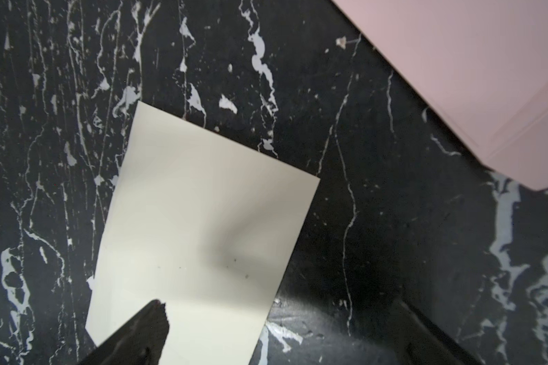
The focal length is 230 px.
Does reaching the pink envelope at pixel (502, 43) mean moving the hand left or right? Right
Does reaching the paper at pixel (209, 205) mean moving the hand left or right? Left
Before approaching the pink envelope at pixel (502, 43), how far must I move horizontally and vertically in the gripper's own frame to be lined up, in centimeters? 8.7 cm to the right and 9.2 cm up
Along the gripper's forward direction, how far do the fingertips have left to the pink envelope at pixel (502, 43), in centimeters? About 4.1 cm
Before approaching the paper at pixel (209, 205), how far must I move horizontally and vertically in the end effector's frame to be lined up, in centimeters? 3.8 cm to the left and 2.1 cm up
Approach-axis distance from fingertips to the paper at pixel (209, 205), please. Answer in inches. About 1.6 in
